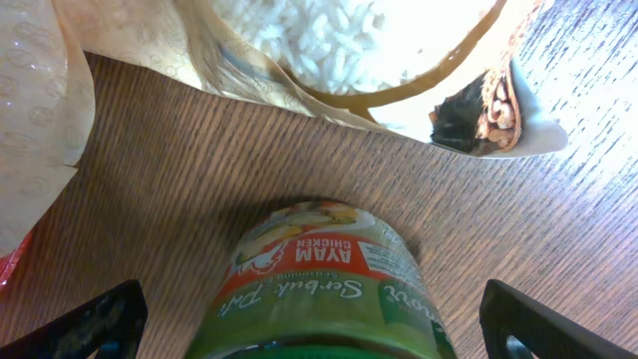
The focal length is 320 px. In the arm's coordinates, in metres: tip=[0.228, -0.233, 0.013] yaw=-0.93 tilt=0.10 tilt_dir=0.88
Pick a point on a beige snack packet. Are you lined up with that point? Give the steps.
Beige snack packet: at (166, 35)
Where the gripper would land: (317, 253)
Error right in the image ≈ -0.041 m
Error up in the image ≈ 0.072 m
Image right, in the arm's axes = (cos(yaw), sin(yaw)) = (cos(-0.93), sin(-0.93)) = (0.598, -0.802)
Image up, in the arm's axes = (-sin(yaw), cos(yaw)) = (0.802, 0.598)
Move = error right × image right + error up × image up = -0.041 × (0.598, -0.802) + 0.072 × (0.802, 0.598) = (0.033, 0.076) m
New position = tip + move = (0.228, -0.233) + (0.033, 0.076) = (0.261, -0.157) m
Length of the move = √(0.033² + 0.076²) = 0.083 m
Lined up (within 0.02 m)? 0.083 ≥ 0.02, so no
